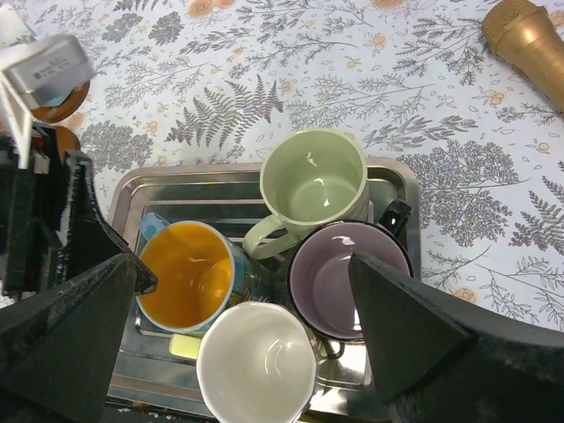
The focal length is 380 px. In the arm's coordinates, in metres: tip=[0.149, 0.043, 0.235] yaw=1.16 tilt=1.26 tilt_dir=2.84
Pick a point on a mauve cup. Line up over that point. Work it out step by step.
Mauve cup: at (321, 295)
Going straight down, the gripper lands at: (310, 308)
Offset right in the image ≈ 0.007 m
Offset up in the image ≈ 0.012 m
Image right, in the arm's axes = (cos(yaw), sin(yaw)) = (cos(1.16), sin(1.16)) = (0.399, 0.917)
Image up, in the arm's axes = (-sin(yaw), cos(yaw)) = (-0.917, 0.399)
Move = offset right × image right + offset up × image up = 0.007 × (0.399, 0.917) + 0.012 × (-0.917, 0.399) = (-0.008, 0.011) m
Target = tip + move = (0.149, 0.043) + (-0.008, 0.011) = (0.141, 0.054) m
Distance to move = √((-0.008)² + 0.011²) = 0.014 m
Lined up before moving (within 0.02 m)? 0.014 < 0.02, so yes
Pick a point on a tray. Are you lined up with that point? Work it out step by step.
Tray: at (210, 194)
Going straight down, the gripper lands at: (310, 308)
Offset right in the image ≈ -0.121 m
Offset up in the image ≈ 0.145 m
Image right, in the arm's axes = (cos(yaw), sin(yaw)) = (cos(1.16), sin(1.16)) = (0.399, 0.917)
Image up, in the arm's axes = (-sin(yaw), cos(yaw)) = (-0.917, 0.399)
Move = offset right × image right + offset up × image up = -0.121 × (0.399, 0.917) + 0.145 × (-0.917, 0.399) = (-0.181, -0.053) m
Target = tip + move = (0.149, 0.043) + (-0.181, -0.053) = (-0.032, -0.010) m
Distance to move = √((-0.181)² + (-0.053)²) = 0.189 m
Lined up (within 0.02 m)? 0.189 ≥ 0.02, so no
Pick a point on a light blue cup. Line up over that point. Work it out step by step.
Light blue cup: at (186, 242)
Going straight down, the gripper lands at: (310, 308)
Offset right in the image ≈ -0.099 m
Offset up in the image ≈ 0.057 m
Image right, in the arm's axes = (cos(yaw), sin(yaw)) = (cos(1.16), sin(1.16)) = (0.399, 0.917)
Image up, in the arm's axes = (-sin(yaw), cos(yaw)) = (-0.917, 0.399)
Move = offset right × image right + offset up × image up = -0.099 × (0.399, 0.917) + 0.057 × (-0.917, 0.399) = (-0.092, -0.068) m
Target = tip + move = (0.149, 0.043) + (-0.092, -0.068) = (0.057, -0.025) m
Distance to move = √((-0.092)² + (-0.068)²) = 0.114 m
Lined up before moving (within 0.02 m)? 0.114 ≥ 0.02, so no
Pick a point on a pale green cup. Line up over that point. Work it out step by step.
Pale green cup: at (313, 171)
Going straight down, the gripper lands at: (310, 308)
Offset right in the image ≈ 0.002 m
Offset up in the image ≈ 0.141 m
Image right, in the arm's axes = (cos(yaw), sin(yaw)) = (cos(1.16), sin(1.16)) = (0.399, 0.917)
Image up, in the arm's axes = (-sin(yaw), cos(yaw)) = (-0.917, 0.399)
Move = offset right × image right + offset up × image up = 0.002 × (0.399, 0.917) + 0.141 × (-0.917, 0.399) = (-0.128, 0.058) m
Target = tip + move = (0.149, 0.043) + (-0.128, 0.058) = (0.021, 0.101) m
Distance to move = √((-0.128)² + 0.058²) = 0.141 m
Lined up before moving (within 0.02 m)? 0.141 ≥ 0.02, so no
